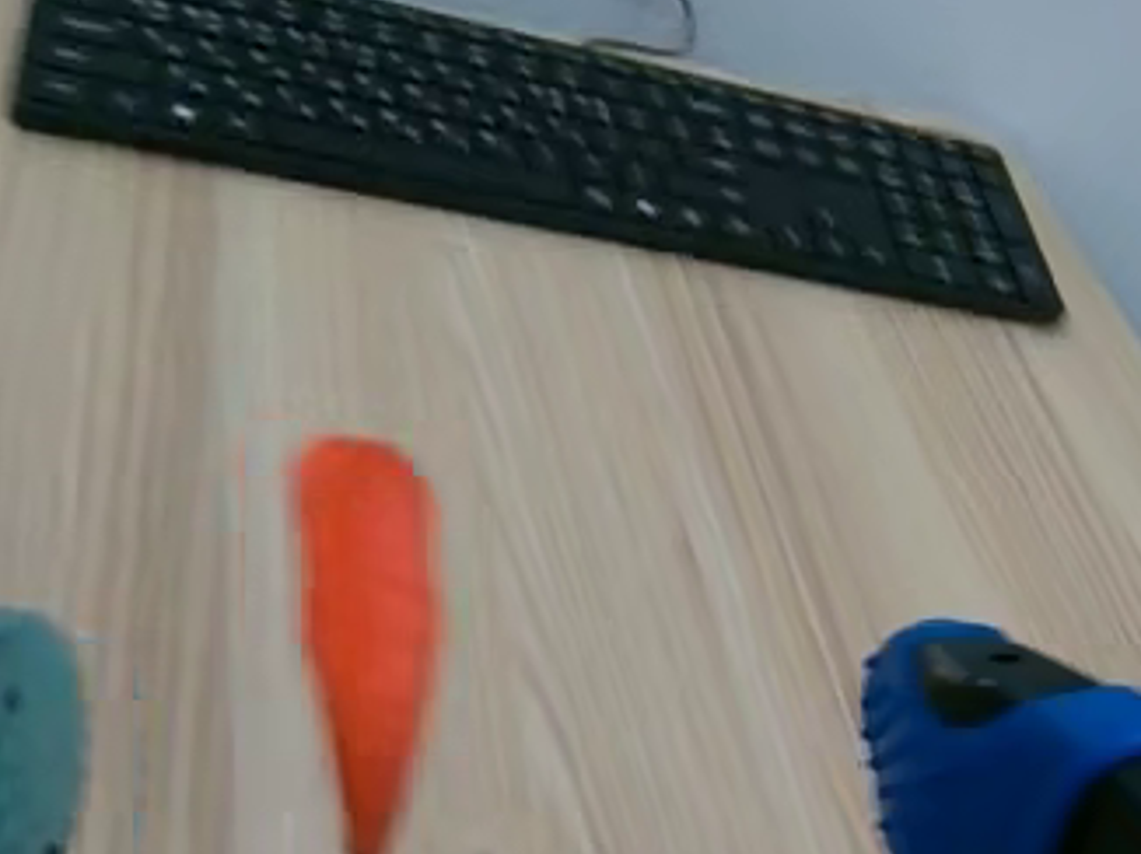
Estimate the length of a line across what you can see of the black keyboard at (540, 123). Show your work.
True size ≈ 40.7 cm
Edge pixels: (31, 25), (1024, 217)
Apparent size = √((1024 − 31)² + (217 − 25)²) = 1011 px
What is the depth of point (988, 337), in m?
0.560
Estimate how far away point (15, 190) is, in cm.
43.3
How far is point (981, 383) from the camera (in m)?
0.536
